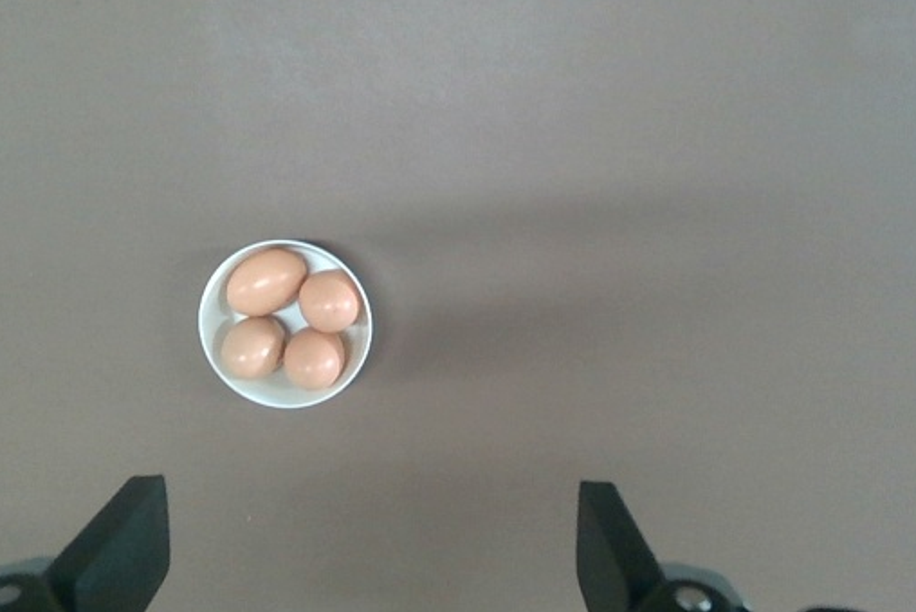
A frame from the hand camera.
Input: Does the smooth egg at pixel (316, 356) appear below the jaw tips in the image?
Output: No.
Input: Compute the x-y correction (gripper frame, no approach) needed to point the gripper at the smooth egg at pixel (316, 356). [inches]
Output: Shift 2.4 in left and 2.1 in down.
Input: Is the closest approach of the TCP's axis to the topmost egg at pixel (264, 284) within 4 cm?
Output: no
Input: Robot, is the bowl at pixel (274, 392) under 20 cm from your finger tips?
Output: no
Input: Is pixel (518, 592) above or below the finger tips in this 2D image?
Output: Pixel (518, 592) appears below the finger tips in the 2D image.
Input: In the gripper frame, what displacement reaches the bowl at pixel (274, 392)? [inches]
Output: Move 3.6 in left, 3.3 in down and 12.6 in forward.
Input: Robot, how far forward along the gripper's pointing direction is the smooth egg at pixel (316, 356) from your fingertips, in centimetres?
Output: 31.1 cm forward.
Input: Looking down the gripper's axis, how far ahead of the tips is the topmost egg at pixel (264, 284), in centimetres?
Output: 31.9 cm more.
